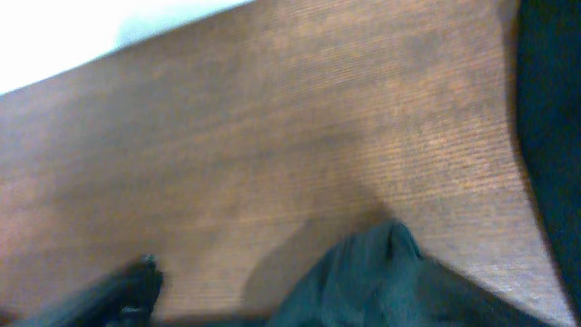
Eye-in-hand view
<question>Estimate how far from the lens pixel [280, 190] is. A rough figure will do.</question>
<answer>Approximately 17 cm.</answer>
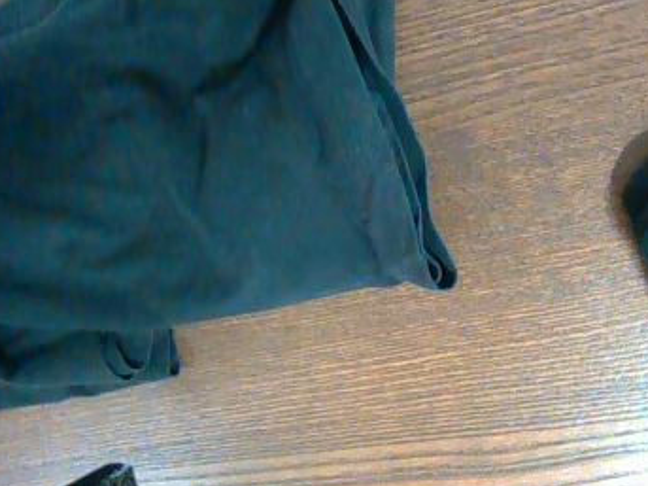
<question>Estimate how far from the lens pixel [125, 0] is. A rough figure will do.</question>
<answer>Approximately 28 cm.</answer>
